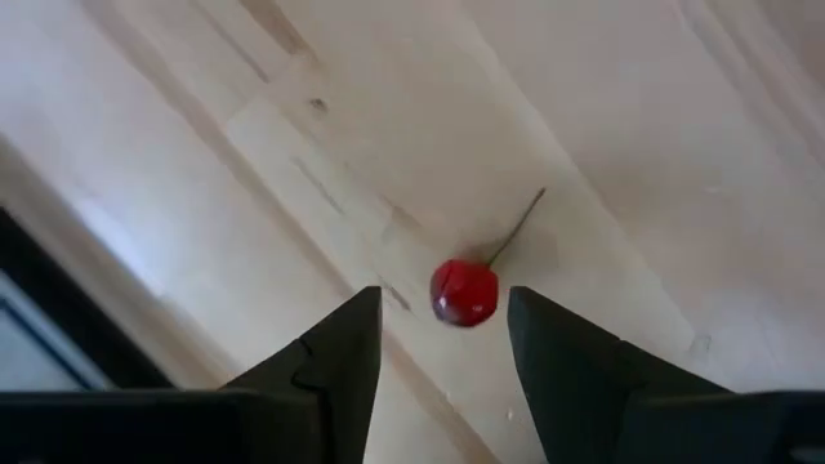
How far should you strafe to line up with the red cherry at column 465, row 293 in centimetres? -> The left/right gap between the gripper fingers and the red cherry at column 465, row 293 measures 0.6cm right.
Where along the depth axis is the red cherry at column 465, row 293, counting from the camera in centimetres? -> The depth of the red cherry at column 465, row 293 is 13.3cm.
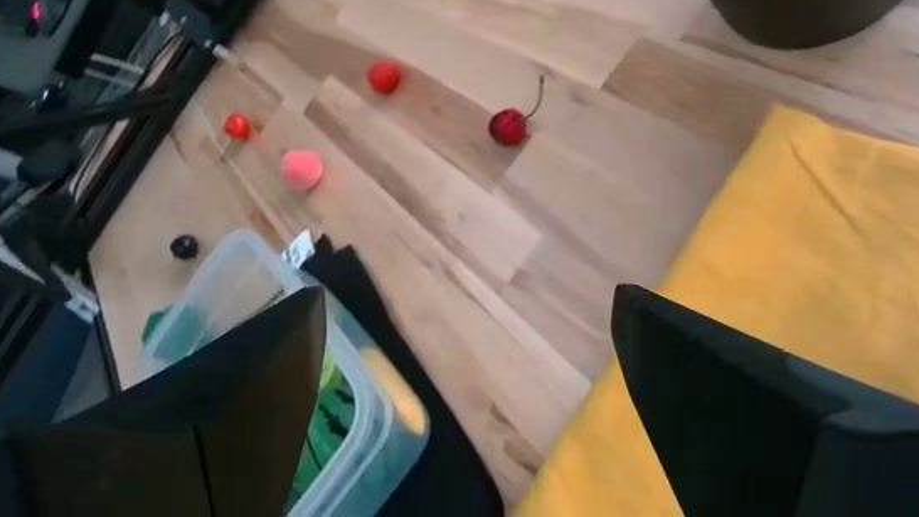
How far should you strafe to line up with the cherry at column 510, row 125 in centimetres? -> The left/right gap between the gripper fingers and the cherry at column 510, row 125 measures 4.1cm right.
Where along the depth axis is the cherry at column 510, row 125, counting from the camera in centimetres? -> The depth of the cherry at column 510, row 125 is 33.5cm.
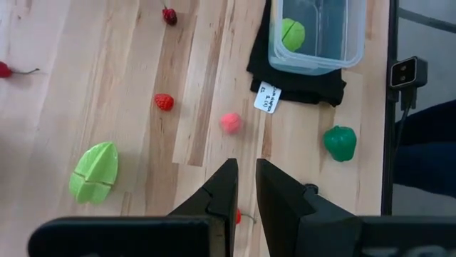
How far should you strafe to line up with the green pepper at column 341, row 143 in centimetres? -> The left/right gap between the gripper fingers and the green pepper at column 341, row 143 measures 15.9cm right.
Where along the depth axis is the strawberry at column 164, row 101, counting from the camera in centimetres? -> The depth of the strawberry at column 164, row 101 is 32.0cm.
